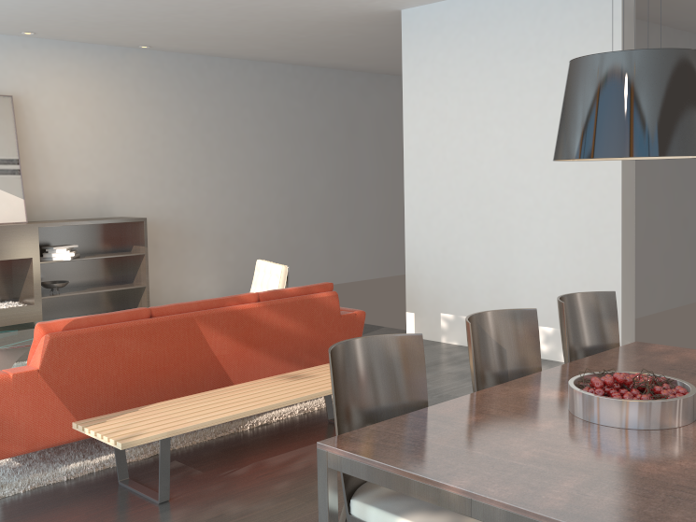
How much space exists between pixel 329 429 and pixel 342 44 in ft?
19.1

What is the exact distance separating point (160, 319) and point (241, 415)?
0.74m

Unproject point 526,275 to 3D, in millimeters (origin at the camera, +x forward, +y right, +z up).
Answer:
(7076, 1520, -118)

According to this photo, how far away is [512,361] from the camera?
364 cm

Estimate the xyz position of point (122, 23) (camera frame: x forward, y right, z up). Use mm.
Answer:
(8206, -2255, 2376)

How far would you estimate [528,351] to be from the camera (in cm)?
366

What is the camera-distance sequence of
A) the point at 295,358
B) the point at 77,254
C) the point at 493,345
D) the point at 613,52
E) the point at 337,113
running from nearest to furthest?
1. the point at 613,52
2. the point at 493,345
3. the point at 295,358
4. the point at 77,254
5. the point at 337,113

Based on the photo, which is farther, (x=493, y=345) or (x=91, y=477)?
(x=91, y=477)

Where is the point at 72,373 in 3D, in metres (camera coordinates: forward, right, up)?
(4.30, -1.43, -0.58)

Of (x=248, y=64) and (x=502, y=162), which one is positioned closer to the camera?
(x=502, y=162)

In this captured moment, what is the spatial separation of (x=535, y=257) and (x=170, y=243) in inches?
196

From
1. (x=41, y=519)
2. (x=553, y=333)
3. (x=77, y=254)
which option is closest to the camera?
(x=41, y=519)

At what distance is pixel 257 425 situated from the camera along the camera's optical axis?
527cm

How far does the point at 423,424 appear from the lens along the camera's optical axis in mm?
2847

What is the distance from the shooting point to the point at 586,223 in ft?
21.7

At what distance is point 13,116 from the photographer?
861 centimetres

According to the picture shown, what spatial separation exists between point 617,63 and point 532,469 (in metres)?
1.31

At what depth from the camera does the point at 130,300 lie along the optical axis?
954 centimetres

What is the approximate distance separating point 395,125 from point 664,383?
10279mm

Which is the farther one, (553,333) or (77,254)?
(77,254)

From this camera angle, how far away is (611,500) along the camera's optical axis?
2.16m

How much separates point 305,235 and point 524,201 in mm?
5197

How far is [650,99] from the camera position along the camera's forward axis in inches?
103
